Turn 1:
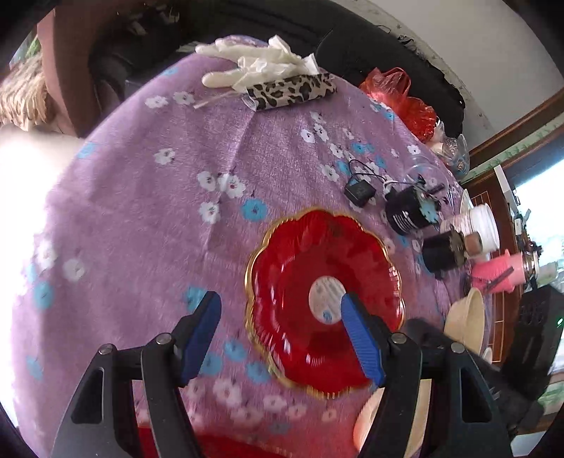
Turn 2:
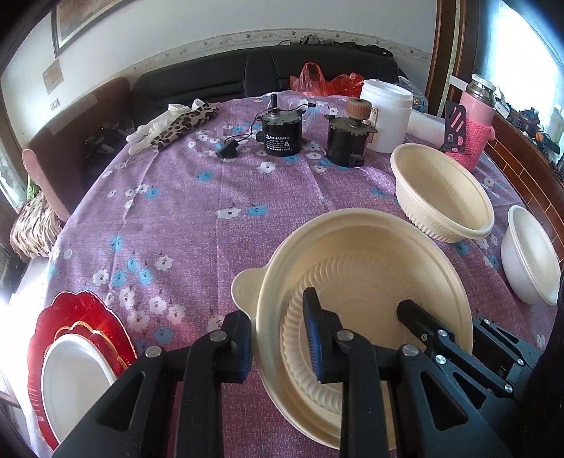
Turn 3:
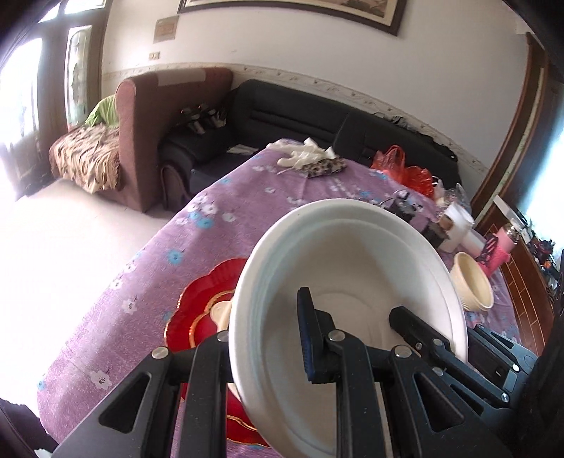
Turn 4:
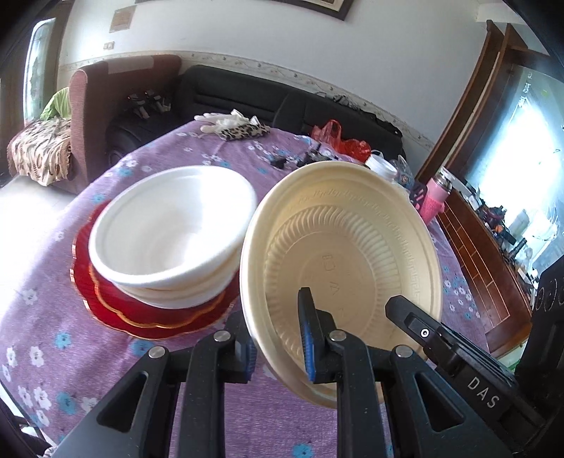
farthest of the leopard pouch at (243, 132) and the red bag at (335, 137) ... The red bag.
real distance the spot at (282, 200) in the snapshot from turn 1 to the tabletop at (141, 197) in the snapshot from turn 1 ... 0.130 m.
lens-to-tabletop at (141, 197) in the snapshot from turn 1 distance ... 0.150 m.
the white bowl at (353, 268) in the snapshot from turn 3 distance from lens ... 0.146 m.
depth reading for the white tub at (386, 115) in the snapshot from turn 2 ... 0.252 m.
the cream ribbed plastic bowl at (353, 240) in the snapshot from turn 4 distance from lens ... 0.158 m.
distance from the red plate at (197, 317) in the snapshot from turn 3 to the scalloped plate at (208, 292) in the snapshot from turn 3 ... 0.029 m.
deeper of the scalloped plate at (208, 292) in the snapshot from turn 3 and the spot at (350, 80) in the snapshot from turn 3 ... The spot at (350, 80) in the snapshot from turn 3.
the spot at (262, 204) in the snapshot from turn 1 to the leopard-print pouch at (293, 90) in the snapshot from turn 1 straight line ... 0.173 m.
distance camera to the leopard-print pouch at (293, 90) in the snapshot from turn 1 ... 0.239 m.
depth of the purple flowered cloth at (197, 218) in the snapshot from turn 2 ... 0.232 m.
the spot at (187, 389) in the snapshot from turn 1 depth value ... 0.126 m.
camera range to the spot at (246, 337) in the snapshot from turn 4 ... 0.080 m.
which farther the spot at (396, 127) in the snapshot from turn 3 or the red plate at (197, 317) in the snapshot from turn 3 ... The spot at (396, 127) in the snapshot from turn 3.
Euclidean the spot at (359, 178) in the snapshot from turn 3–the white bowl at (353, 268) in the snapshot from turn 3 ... 0.508 m.
